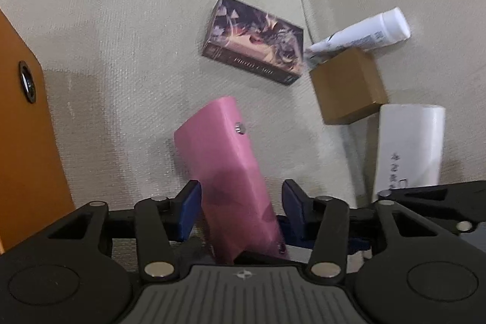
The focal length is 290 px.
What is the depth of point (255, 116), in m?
0.242
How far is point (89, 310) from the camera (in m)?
0.042
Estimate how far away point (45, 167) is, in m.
0.131
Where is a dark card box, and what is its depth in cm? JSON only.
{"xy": [245, 37], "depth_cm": 23.1}
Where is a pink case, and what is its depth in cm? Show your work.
Pixel: (217, 154)
Edge pixels: (200, 109), (251, 250)
Apparent span = √((251 - 200)² + (250 - 109)²) = 150 px
Real span ≈ 7.8 cm
Depth = focal length × real span / apparent span = 290 × 7.8 / 150 = 15.1 cm
